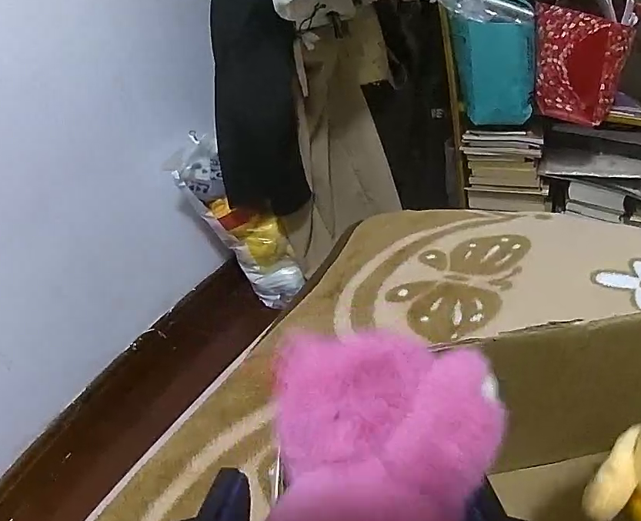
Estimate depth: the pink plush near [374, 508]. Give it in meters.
0.078m
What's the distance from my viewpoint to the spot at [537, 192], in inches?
41.2in
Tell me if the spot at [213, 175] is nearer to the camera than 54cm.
no
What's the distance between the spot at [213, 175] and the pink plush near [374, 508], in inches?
41.5in
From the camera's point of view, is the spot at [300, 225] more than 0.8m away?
yes
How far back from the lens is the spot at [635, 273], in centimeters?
38.6cm
